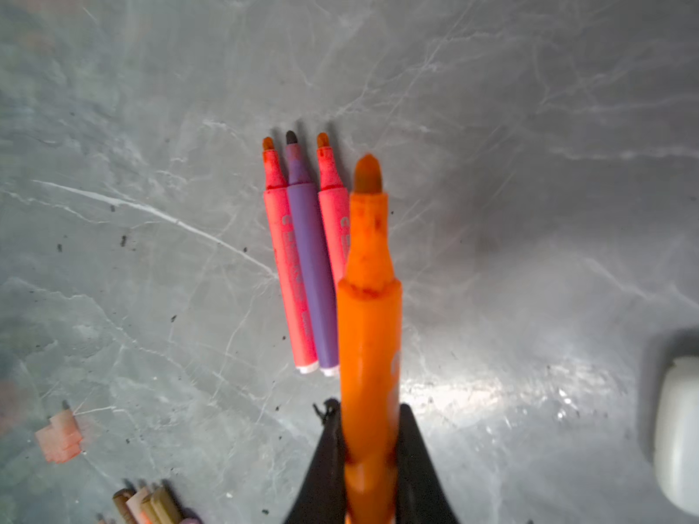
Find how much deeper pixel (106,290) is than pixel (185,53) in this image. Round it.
3 in
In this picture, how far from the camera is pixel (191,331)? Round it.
9 in
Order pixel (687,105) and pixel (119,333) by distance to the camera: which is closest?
pixel (687,105)
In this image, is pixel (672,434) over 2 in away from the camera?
yes
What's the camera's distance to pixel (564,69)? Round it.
4 in
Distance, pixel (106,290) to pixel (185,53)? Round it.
8 in
